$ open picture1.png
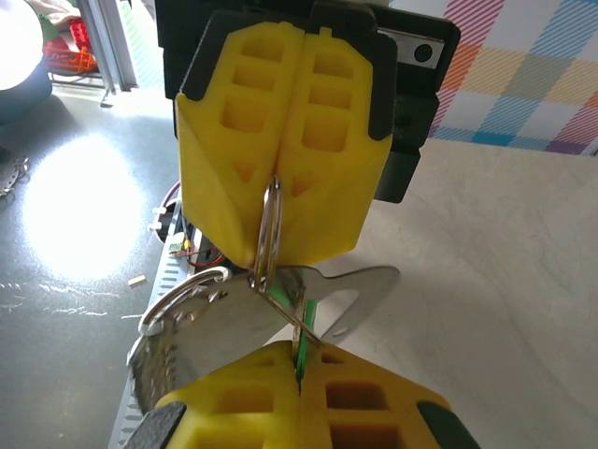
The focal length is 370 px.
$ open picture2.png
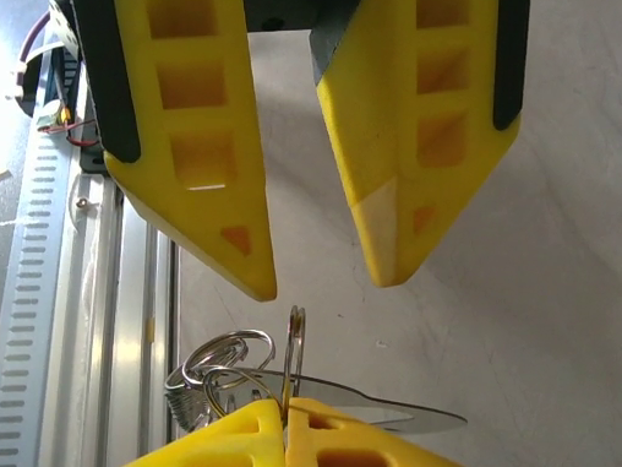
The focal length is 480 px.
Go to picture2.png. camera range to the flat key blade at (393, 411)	37 cm
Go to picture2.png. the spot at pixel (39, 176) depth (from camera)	40 cm
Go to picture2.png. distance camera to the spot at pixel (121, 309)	37 cm
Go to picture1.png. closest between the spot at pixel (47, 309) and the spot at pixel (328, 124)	the spot at pixel (328, 124)
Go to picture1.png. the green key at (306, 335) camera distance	8 cm
